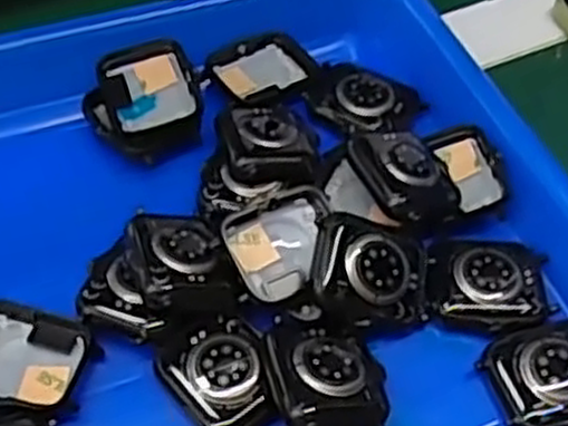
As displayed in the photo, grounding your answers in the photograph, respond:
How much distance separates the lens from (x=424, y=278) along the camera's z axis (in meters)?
0.314

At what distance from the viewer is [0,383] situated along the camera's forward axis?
28.5cm

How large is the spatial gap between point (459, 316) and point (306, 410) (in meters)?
0.073

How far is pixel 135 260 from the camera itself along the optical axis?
0.297 metres

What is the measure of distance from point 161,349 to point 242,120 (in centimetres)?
10.0

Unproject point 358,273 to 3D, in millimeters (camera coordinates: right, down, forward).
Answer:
(25, 21, 297)

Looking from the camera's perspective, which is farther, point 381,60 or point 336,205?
point 381,60

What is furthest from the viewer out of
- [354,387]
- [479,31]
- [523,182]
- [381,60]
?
[479,31]

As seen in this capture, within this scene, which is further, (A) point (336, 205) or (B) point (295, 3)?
(B) point (295, 3)

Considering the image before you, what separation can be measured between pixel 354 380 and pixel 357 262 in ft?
0.138

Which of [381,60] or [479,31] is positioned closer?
[381,60]

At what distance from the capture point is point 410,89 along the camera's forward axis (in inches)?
14.79

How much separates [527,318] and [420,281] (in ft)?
0.131

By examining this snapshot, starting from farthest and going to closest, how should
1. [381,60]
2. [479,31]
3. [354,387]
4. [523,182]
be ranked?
[479,31]
[381,60]
[523,182]
[354,387]

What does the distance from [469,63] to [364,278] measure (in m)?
0.122

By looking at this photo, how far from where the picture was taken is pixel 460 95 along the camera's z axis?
0.367 m

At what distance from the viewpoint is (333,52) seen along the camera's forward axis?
40.3 centimetres

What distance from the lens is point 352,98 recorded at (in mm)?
366

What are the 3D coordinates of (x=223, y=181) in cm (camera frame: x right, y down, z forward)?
(-2.3, -1.2, 33.6)

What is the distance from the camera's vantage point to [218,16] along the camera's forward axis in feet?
1.354

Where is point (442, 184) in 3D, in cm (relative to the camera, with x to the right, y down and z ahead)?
(6.0, -1.1, 33.2)

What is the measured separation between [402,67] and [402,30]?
0.017 meters

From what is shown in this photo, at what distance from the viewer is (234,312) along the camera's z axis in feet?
0.987
